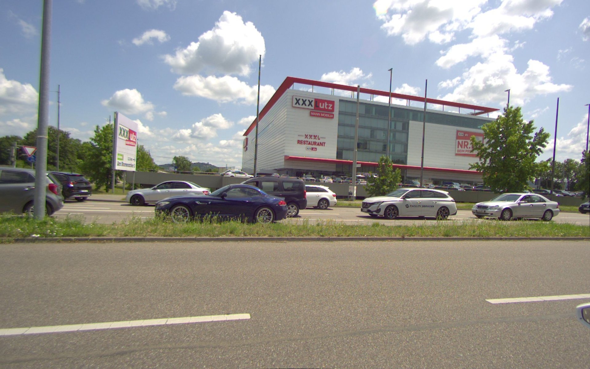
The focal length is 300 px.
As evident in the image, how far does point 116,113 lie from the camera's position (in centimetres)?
2319

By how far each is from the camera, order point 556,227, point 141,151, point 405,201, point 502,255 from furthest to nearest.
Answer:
point 141,151 > point 405,201 > point 556,227 > point 502,255

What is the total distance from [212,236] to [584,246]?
9.19 meters

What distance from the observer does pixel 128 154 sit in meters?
26.7

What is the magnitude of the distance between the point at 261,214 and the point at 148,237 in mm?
3825

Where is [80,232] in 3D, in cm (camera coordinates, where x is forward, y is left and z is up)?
(601, 430, -87)

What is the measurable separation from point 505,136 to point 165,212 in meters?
34.4

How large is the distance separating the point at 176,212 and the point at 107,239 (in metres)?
2.93

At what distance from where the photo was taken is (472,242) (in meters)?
7.59

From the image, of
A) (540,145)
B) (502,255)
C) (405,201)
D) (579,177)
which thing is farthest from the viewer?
(579,177)

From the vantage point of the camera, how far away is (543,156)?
1241 inches

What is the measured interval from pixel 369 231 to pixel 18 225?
7755 mm

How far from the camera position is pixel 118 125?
942 inches

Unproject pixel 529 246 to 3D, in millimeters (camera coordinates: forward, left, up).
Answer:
(7551, -5790, -1425)

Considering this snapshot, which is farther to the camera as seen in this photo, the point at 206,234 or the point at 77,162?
the point at 77,162

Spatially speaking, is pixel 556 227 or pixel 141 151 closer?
pixel 556 227

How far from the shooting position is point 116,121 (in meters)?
23.4

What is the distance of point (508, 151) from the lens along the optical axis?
31.4 metres

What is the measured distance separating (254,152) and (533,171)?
29.6 metres

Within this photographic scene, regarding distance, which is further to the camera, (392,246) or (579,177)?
(579,177)

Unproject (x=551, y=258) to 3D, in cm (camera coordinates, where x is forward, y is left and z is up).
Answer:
(633, -533, -143)

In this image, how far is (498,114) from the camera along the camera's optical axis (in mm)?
32726

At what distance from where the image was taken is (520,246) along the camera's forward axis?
738 centimetres
